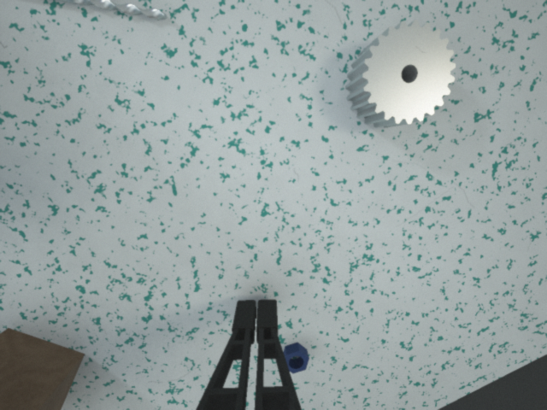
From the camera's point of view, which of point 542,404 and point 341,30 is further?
point 542,404

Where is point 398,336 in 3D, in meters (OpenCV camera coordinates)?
(0.072, 0.076, 0.148)

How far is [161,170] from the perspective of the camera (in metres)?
0.120

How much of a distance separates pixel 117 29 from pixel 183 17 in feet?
0.090

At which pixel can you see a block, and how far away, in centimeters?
[35, 371], 11.9 centimeters

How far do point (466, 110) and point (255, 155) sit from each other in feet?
0.339

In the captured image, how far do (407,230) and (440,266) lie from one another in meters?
0.030

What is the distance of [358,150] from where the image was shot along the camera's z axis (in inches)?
4.89

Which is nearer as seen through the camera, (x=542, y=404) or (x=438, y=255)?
(x=438, y=255)

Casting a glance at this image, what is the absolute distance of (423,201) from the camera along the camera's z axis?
13.2 cm

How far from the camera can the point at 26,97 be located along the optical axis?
0.360ft

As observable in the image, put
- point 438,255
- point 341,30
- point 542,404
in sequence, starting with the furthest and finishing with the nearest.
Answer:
point 542,404, point 438,255, point 341,30

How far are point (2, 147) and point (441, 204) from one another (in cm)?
20.8

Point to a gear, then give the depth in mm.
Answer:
(386, 79), 100 mm

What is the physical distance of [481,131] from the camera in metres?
0.127

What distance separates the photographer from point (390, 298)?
143mm

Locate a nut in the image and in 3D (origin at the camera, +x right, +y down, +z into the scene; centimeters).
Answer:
(298,361), at (1.4, 8.8, 14.4)

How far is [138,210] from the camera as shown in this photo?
12.3cm

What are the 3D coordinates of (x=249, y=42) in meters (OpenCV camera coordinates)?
(-0.010, -0.070, 0.111)

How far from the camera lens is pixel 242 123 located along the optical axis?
118 mm
